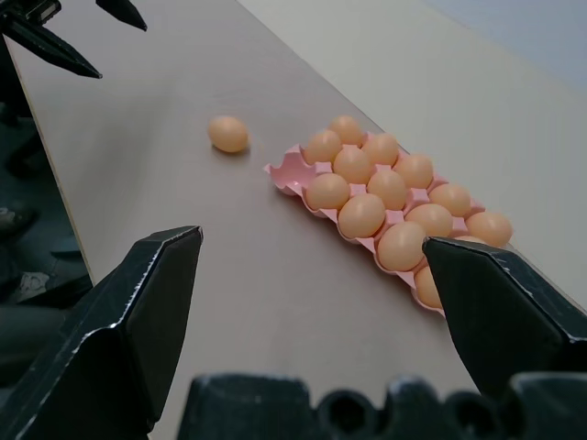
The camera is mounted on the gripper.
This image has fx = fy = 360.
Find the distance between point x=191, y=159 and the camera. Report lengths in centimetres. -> 40.8 cm
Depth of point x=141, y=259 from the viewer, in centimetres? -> 7.0 cm
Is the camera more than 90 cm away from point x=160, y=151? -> no
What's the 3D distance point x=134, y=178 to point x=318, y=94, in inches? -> 11.4 in
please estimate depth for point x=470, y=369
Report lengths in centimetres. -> 8.0 cm
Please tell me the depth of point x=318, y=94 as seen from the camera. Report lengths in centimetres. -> 52.8 cm
